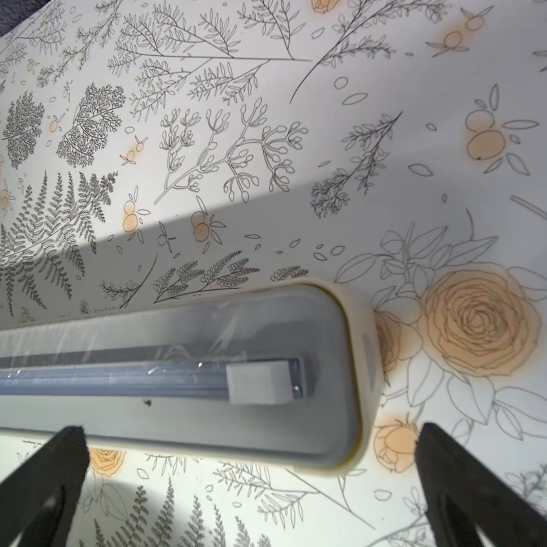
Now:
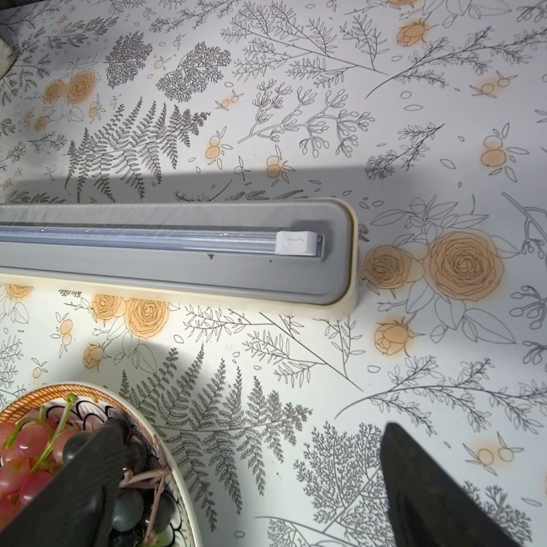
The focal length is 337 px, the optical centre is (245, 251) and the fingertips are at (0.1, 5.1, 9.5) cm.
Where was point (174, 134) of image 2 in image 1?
[86, 209]
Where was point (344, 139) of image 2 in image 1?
[276, 167]
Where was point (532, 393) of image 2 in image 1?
out of view
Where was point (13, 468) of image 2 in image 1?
out of view
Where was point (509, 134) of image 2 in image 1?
[501, 102]
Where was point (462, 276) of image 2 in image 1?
[477, 338]
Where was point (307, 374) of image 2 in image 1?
[299, 509]
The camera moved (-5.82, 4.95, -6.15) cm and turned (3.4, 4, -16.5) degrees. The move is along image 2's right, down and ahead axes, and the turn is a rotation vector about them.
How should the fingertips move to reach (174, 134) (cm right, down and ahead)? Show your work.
In image 1: (86, 209)
Lens distortion: small
With the camera's turn undone = (86, 209) rotated by (-3.4, -4, 16.5) degrees = (75, 180)
Shift in x = 75 - 174 = -99 px
Pixels from centre = 75 - 245 = -170 px
Depth = (focal length · move right - pixels from centre · move ahead) / shift = (337 · (-5.82) - (-170) · (-6.15)) / (-99) = (-1961.34 - 1045.5) / (-99) = -3006.84 / (-99) = 30.4 cm
Right of the camera ≈ -6.4 cm
Down from the camera ≈ -9.9 cm
Offset = (right, down, depth) - fingertips = (-6.4, -9.9, 30.4) - (0.1, 5.1, 9.5) = (-6.5, -15.0, 20.9) cm
Between the fingers? no
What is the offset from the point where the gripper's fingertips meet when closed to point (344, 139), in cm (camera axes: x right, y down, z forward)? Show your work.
In image 1: (276, 167)
Lens distortion: small
With the camera's turn undone = (276, 167) rotated by (-3.4, -4, 16.5) degrees = (272, 197)
Shift in x = 272 - 344 = -72 px
Pixels from centre = 272 - 245 = 27 px
Depth = (focal length · move right - pixels from centre · move ahead) / shift = (337 · (-5.82) - 27 · (-6.15)) / (-72) = (-1961.34 - (-166.05)) / (-72) = -1795.29 / (-72) = 24.9 cm
Right of the camera ≈ 7.3 cm
Down from the camera ≈ -7.8 cm
Offset = (right, down, depth) - fingertips = (7.3, -7.8, 24.9) - (0.1, 5.1, 9.5) = (7.2, -12.9, 15.4) cm
Between the fingers? no
